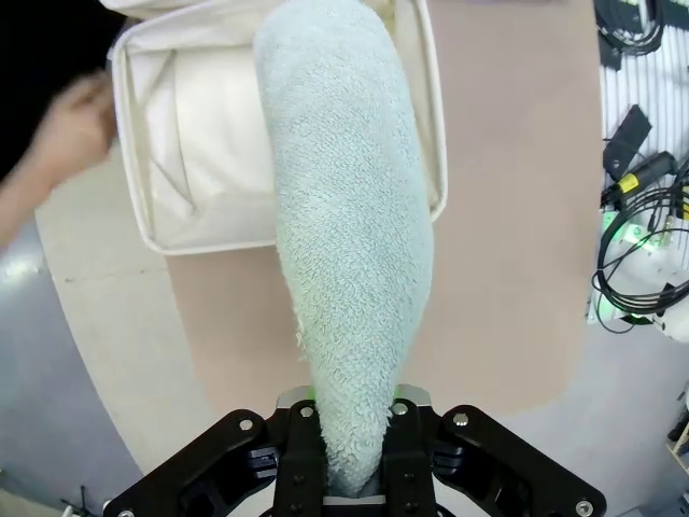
Measure the straight-line distance from point (100, 434) to the cream bin near (152, 215).
A. 80.2 in
B. 117.7 in
C. 37.3 in
D. 54.7 in
Answer: A. 80.2 in
Tell me the distance from the viewpoint to point (655, 261).
A. 21.3 in
B. 14.7 in
Answer: A. 21.3 in
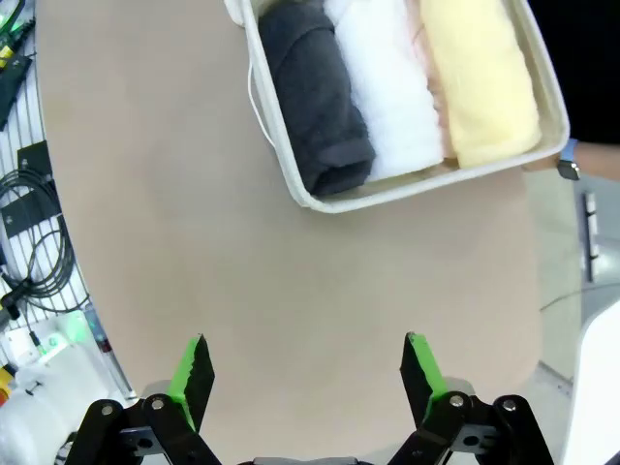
Measure the straight-line distance from point (533, 250) to point (495, 315).
A. 2.0 in
B. 3.6 in
Answer: B. 3.6 in
Tell me the distance from the viewpoint to point (495, 315).
A. 8.7 in
B. 15.1 in
Answer: B. 15.1 in
